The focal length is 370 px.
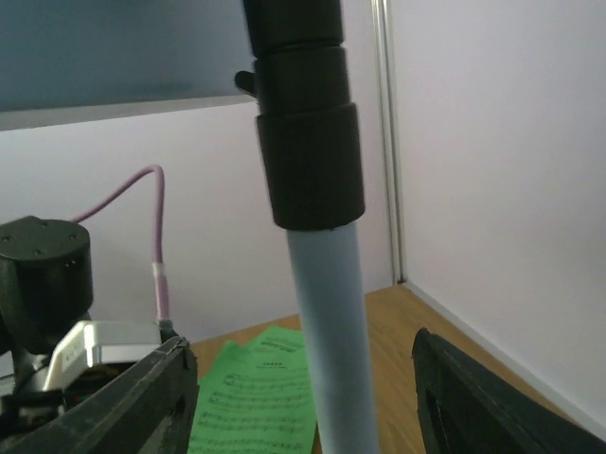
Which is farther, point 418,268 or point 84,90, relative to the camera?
point 418,268

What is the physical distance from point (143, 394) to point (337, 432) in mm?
69

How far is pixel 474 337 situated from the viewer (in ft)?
2.178

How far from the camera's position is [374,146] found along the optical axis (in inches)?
32.39

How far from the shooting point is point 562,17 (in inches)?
16.19

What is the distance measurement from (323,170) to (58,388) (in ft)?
0.759

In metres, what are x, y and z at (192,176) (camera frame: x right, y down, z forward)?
(-0.220, -0.102, 0.728)

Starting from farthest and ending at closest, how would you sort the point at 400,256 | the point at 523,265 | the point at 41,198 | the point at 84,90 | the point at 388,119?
the point at 400,256 → the point at 388,119 → the point at 41,198 → the point at 523,265 → the point at 84,90

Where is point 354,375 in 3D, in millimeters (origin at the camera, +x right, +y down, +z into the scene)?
(14, 42, 106)

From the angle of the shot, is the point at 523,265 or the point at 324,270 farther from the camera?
the point at 523,265

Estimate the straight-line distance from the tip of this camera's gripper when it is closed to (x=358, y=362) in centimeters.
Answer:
1.9

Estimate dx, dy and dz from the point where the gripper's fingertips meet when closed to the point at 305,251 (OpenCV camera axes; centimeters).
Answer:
(0.0, -2.7, -0.2)

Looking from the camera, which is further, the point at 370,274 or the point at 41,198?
the point at 370,274

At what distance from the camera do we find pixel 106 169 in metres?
0.680

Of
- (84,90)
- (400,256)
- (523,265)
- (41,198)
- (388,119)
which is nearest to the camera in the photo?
(84,90)

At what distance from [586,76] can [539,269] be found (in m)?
0.255

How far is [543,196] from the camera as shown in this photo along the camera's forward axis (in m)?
0.487

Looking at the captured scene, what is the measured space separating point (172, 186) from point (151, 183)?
0.040 meters

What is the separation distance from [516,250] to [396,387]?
27.9 centimetres

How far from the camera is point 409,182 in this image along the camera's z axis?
0.806 meters

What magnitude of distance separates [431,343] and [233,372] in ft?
2.080

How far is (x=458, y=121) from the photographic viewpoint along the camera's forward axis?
0.612 meters

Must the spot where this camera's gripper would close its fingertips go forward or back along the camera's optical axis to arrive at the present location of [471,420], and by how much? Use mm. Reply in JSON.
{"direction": "back", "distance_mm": 32}

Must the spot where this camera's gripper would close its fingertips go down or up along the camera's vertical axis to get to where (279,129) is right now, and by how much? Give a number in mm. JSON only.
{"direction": "up", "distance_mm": 55}

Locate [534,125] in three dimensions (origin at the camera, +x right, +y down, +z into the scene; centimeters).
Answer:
(29.8, -13.4, 47.6)

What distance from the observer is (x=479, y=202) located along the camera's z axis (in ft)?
1.992

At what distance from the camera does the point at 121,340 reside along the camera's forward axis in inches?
7.87
